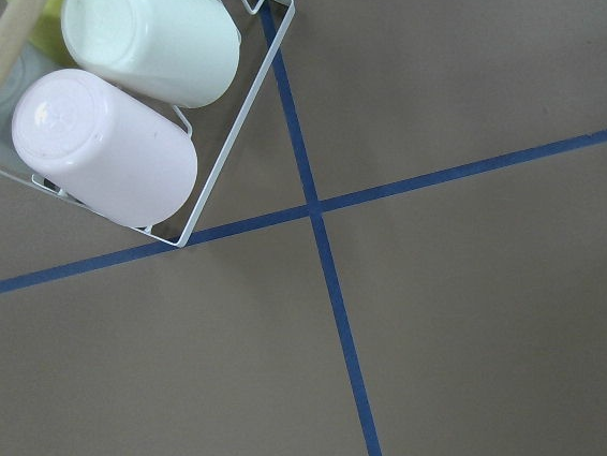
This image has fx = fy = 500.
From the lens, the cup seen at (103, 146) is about 0.25 m away.
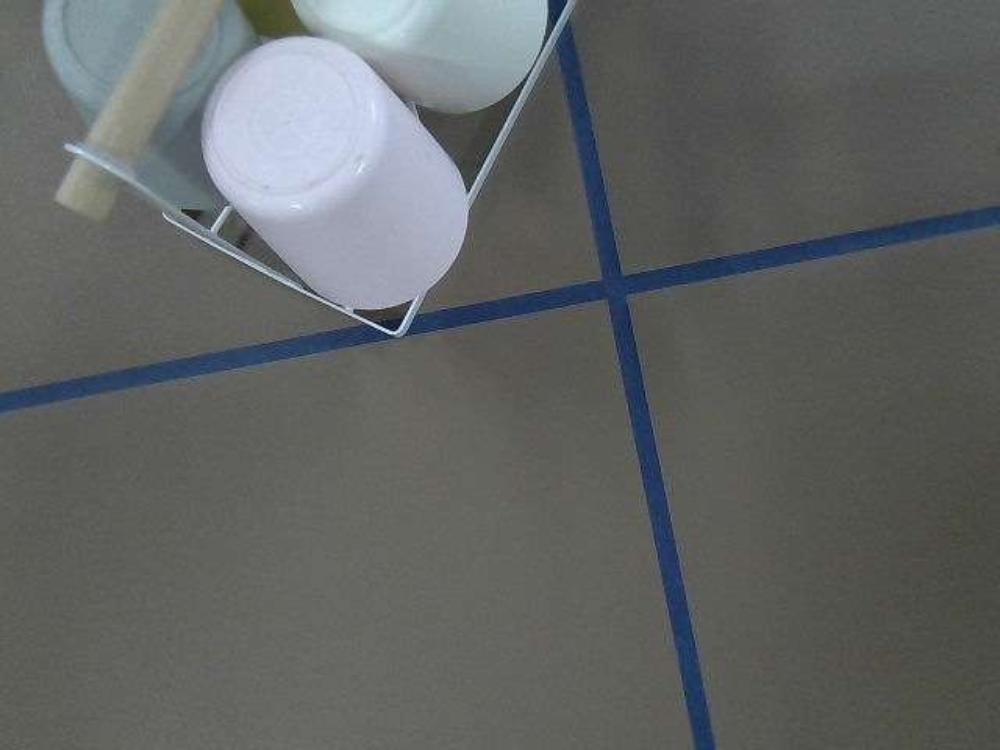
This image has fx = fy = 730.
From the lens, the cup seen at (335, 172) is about 0.21 m away.
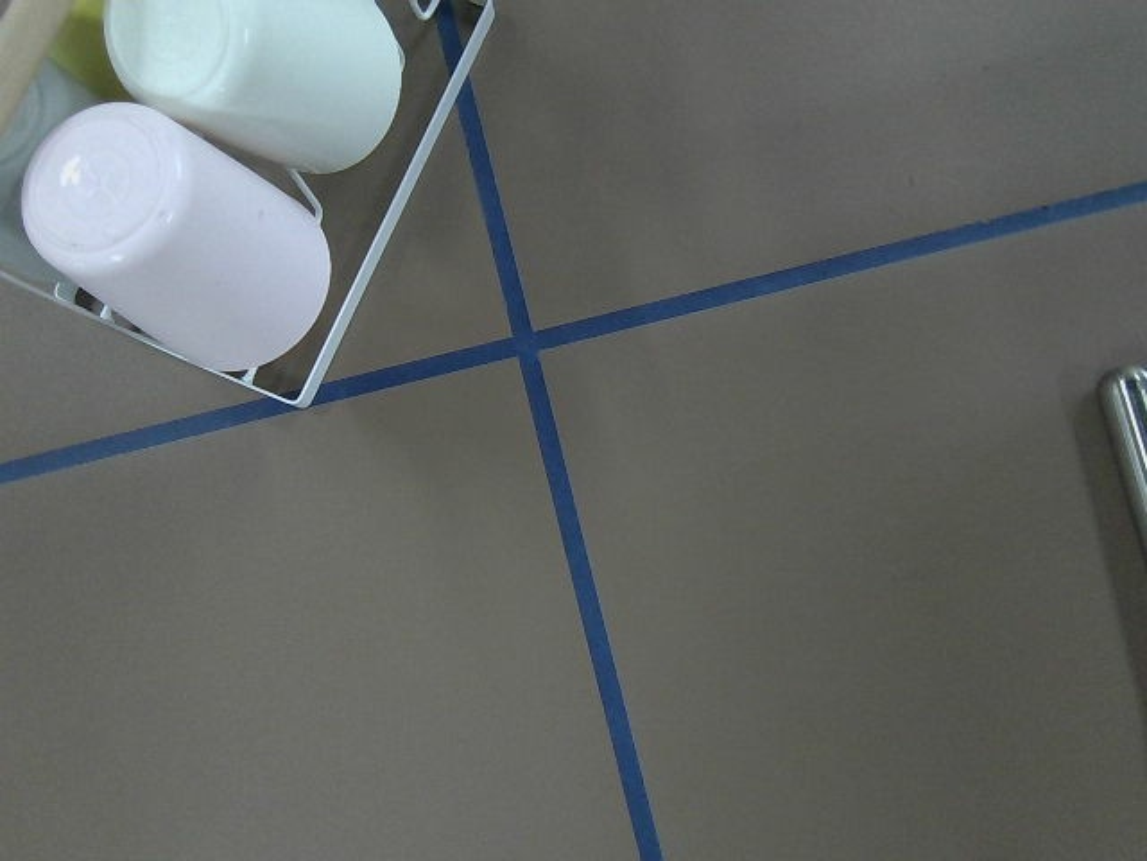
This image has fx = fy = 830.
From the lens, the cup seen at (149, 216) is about 0.25 m away.
